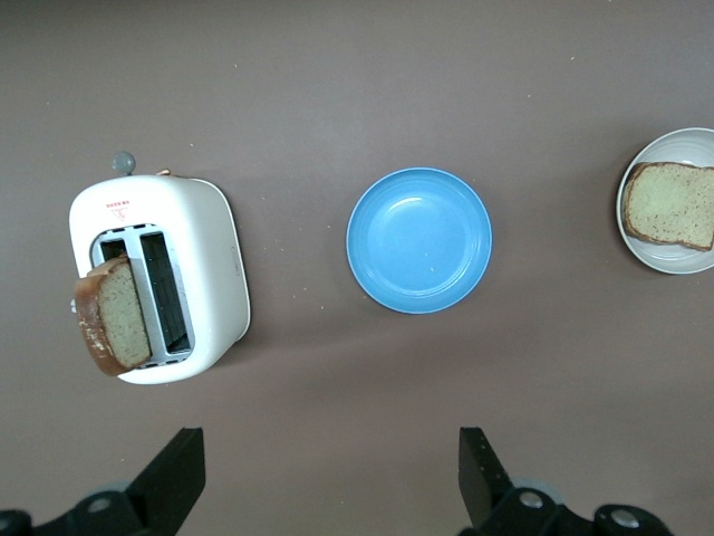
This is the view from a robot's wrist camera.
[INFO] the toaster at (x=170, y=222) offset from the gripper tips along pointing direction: 11.3 in.
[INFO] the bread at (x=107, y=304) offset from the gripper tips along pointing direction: 9.3 in.
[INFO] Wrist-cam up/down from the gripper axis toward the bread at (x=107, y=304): Up.
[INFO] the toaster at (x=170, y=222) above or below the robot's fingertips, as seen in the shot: Above.
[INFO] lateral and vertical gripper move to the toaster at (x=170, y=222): Left 7.3 in, up 3.5 in.
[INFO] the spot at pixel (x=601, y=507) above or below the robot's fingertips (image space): Below.
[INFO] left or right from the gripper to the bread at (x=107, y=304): Left.
